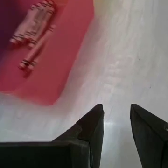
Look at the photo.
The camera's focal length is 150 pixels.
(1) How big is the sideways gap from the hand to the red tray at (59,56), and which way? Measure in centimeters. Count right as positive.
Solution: -5.5
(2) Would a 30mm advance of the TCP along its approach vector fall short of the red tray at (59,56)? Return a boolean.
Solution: true
